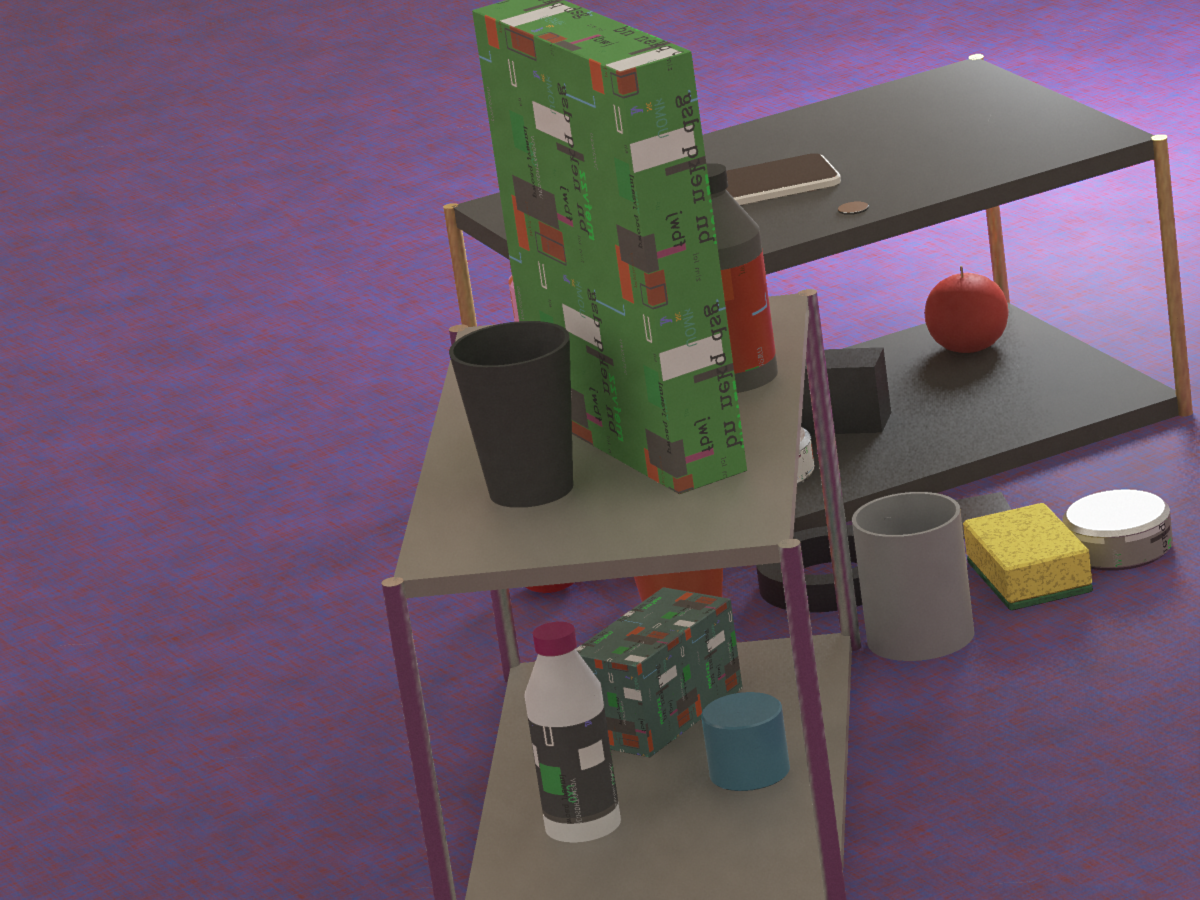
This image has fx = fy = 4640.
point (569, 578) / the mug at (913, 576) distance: 0.52 meters
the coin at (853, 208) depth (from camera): 3.76 meters
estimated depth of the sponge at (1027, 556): 3.61 meters
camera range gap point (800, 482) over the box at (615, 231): 0.73 meters
